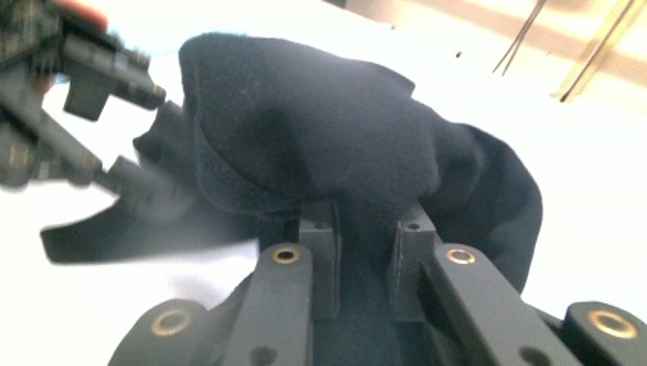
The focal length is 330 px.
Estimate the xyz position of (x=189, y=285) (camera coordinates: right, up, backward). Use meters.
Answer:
(-0.074, -0.058, -0.185)

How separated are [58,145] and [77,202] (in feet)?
0.331

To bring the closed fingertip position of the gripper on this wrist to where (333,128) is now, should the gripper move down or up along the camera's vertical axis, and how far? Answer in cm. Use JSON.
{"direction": "up", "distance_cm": 2.4}

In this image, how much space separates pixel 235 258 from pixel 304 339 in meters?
0.160

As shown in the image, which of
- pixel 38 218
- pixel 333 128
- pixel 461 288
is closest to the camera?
pixel 461 288

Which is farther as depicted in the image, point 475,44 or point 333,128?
point 475,44

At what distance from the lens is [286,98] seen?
0.304 ft

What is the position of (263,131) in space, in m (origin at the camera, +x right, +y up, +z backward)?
(-0.017, 0.015, -0.094)

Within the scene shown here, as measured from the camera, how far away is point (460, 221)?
0.526 feet

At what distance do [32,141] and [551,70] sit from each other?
152.9 cm

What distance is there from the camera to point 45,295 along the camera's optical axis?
6.91 inches

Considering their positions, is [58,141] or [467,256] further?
[58,141]

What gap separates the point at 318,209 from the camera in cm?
9.0

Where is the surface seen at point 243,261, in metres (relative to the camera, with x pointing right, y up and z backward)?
(-0.047, -0.047, -0.199)

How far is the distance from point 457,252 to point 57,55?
190 millimetres

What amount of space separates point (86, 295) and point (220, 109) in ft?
0.499

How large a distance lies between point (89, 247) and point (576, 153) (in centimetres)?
39.0

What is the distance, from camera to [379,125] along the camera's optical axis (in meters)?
0.096

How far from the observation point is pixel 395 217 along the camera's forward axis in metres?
0.088

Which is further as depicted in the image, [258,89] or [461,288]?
[258,89]

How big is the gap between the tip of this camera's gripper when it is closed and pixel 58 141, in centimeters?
12.5

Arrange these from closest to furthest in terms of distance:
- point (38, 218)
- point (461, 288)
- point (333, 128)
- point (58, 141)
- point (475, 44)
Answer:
point (461, 288), point (333, 128), point (58, 141), point (38, 218), point (475, 44)

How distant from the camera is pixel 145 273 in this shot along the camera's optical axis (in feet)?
0.615

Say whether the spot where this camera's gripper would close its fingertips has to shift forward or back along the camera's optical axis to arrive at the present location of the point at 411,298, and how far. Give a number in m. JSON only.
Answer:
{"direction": "back", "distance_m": 0.030}

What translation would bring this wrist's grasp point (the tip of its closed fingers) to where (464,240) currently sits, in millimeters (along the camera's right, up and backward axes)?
(61, -20, -49)

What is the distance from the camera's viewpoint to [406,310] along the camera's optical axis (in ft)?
0.271

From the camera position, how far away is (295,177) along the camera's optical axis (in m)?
0.097
